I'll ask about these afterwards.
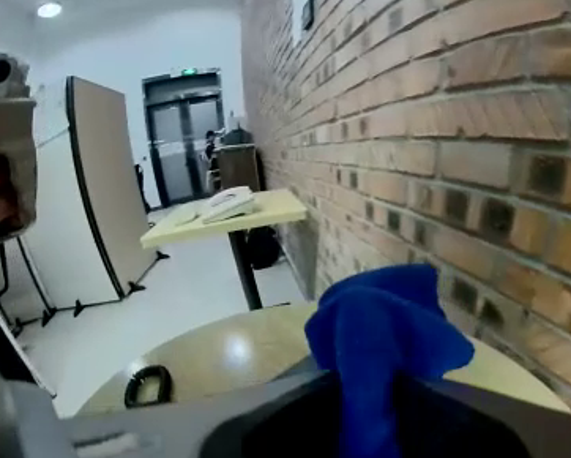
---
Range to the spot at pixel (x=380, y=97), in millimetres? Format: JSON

{"estimate_mm": 397}

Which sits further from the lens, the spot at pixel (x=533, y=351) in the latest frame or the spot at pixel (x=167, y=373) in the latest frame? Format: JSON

{"estimate": "spot at pixel (x=167, y=373) in the latest frame"}

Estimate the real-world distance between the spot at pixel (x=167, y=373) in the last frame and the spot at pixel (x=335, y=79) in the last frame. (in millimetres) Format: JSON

{"estimate_mm": 704}

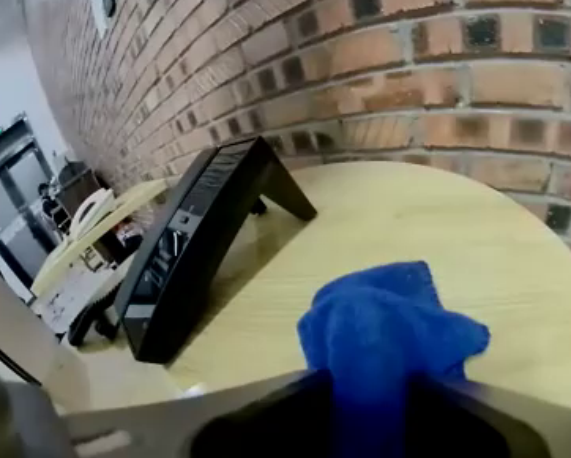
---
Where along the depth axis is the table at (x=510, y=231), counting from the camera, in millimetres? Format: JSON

{"estimate_mm": 135}

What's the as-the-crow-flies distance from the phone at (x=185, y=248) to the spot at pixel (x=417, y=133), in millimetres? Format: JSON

{"estimate_mm": 321}

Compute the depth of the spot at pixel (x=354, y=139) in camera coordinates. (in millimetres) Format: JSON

{"estimate_mm": 378}

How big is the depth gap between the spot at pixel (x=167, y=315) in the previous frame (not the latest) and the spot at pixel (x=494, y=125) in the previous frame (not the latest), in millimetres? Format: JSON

{"estimate_mm": 1553}

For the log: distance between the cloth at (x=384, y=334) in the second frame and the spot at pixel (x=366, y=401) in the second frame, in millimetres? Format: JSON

{"estimate_mm": 31}

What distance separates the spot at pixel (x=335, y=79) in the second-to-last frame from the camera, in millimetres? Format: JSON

{"estimate_mm": 581}

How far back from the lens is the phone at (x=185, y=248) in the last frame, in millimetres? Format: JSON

{"estimate_mm": 193}

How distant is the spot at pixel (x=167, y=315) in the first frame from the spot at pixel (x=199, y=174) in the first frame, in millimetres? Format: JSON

{"estimate_mm": 4245}

